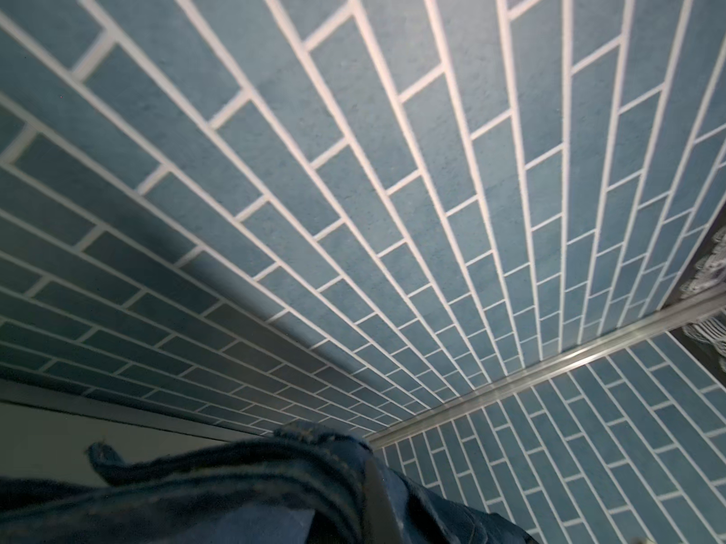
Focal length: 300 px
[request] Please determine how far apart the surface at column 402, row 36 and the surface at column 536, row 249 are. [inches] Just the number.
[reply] 12.1
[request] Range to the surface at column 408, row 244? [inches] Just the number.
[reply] 13.8
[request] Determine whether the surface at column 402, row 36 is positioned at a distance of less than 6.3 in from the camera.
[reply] no
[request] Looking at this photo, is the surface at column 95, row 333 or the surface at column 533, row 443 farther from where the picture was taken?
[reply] surface at column 533, row 443
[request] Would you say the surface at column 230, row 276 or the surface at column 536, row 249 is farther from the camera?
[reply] surface at column 536, row 249
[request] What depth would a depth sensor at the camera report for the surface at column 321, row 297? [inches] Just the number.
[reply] 14.8
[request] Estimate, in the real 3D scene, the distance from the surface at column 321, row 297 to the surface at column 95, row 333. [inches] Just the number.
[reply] 10.0
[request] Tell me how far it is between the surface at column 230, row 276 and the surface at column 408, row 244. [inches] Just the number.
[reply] 7.8
